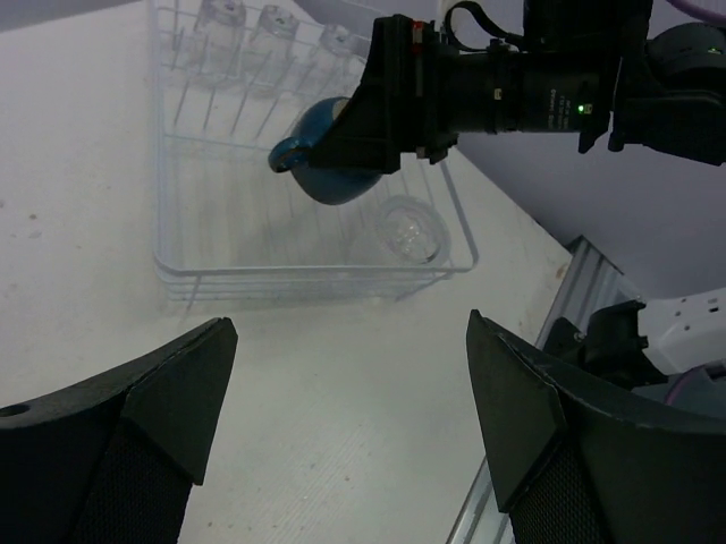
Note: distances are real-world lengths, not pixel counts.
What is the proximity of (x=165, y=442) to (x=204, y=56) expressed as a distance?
22.20 inches

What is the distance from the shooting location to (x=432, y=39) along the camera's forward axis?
0.305 metres

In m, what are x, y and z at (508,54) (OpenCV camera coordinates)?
(0.094, -0.149, 0.297)

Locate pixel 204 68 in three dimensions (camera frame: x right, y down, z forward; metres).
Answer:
(-0.211, -0.265, 0.560)

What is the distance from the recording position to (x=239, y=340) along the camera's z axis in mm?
427

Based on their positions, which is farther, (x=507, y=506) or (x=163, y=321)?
(x=163, y=321)

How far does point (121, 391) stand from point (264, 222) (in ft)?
1.397

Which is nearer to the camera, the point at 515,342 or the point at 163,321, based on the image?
the point at 515,342

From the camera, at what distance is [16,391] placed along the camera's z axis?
0.335 metres

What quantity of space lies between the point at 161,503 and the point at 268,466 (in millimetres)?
305

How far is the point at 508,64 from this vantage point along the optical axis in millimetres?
295

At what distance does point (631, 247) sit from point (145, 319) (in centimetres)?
71.3

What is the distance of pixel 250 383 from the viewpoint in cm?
41.2

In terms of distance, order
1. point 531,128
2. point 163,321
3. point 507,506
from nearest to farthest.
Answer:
1. point 507,506
2. point 531,128
3. point 163,321

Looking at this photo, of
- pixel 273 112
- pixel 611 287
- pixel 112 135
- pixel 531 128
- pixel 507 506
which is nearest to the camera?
pixel 507 506

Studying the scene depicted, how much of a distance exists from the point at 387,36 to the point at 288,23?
327mm

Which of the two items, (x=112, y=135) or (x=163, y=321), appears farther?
(x=112, y=135)

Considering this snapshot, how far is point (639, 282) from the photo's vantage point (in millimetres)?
747

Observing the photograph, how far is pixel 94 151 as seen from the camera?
45.0 centimetres

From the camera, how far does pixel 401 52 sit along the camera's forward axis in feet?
0.967

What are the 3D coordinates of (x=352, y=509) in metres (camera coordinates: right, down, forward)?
(-0.016, 0.213, 0.400)

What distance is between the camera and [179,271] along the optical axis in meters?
0.321

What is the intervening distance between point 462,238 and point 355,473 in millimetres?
347
